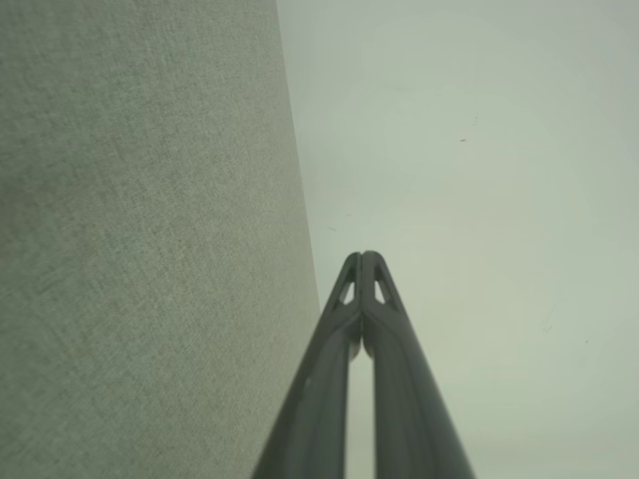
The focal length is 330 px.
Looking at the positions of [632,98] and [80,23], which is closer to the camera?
[80,23]

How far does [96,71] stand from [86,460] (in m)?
0.176

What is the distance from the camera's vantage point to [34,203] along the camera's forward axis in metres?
0.132

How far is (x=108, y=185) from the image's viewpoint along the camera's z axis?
16.3 centimetres

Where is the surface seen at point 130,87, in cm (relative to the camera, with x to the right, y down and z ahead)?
(-9.5, -7.7, 17.7)

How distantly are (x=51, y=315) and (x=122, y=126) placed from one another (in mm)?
93

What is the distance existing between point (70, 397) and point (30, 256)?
0.205 ft

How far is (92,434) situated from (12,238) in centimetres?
9.4

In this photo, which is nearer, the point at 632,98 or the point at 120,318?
the point at 120,318

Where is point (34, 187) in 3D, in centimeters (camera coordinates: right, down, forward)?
(-10.8, -2.0, 13.2)

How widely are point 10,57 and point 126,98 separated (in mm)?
52

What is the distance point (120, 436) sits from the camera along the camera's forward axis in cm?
16.5

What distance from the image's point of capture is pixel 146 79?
186mm

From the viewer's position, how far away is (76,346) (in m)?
0.147

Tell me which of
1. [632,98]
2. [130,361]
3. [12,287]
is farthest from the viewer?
[632,98]

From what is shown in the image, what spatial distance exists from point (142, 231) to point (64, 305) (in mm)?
51

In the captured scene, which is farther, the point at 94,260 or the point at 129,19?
the point at 129,19

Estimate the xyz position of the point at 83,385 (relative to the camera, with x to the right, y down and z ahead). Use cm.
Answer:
(-10.4, 6.5, 14.9)

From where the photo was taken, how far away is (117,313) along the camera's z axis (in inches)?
6.53

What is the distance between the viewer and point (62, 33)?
142mm

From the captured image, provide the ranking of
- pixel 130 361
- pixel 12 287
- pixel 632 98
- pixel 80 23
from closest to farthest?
pixel 12 287 → pixel 80 23 → pixel 130 361 → pixel 632 98

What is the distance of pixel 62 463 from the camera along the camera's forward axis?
0.452ft

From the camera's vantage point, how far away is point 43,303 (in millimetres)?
135
